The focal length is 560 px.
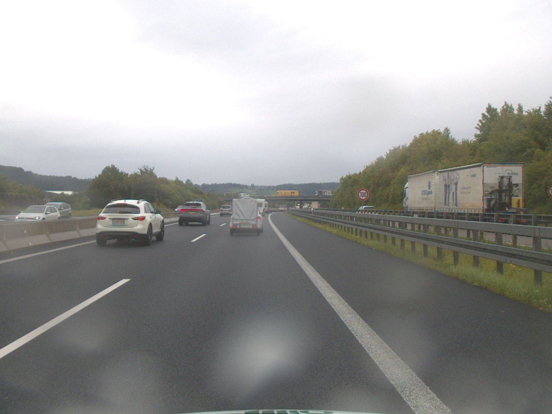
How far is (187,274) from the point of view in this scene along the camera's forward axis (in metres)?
12.3

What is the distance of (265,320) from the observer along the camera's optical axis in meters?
7.47

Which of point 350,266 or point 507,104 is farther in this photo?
point 507,104

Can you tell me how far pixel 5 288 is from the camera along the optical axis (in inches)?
385

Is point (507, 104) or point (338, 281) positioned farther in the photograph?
point (507, 104)

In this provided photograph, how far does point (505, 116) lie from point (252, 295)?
5429 cm

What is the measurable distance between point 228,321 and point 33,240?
1366 centimetres

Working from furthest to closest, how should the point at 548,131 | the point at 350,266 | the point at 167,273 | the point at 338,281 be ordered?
the point at 548,131 → the point at 350,266 → the point at 167,273 → the point at 338,281

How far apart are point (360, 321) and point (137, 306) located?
3324 millimetres

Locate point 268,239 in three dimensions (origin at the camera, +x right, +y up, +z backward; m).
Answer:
(-0.35, -1.40, -25.38)

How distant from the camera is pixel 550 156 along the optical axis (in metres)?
46.2

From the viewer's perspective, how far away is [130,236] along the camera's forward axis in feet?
62.7

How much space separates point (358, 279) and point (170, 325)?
211 inches

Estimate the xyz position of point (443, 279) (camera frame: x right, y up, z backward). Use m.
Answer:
(3.56, -1.46, -11.96)

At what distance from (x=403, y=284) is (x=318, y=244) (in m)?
11.1

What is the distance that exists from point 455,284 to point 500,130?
50.7 meters

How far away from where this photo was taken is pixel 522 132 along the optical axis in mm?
53066

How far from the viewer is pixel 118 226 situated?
1916cm

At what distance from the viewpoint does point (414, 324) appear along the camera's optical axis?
730 centimetres

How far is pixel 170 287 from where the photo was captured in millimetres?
10221

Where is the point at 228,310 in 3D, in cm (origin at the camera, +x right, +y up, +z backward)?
(-69, -144, -811)

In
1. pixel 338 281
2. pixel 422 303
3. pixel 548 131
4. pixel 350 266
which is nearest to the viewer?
pixel 422 303

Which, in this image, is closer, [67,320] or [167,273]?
[67,320]
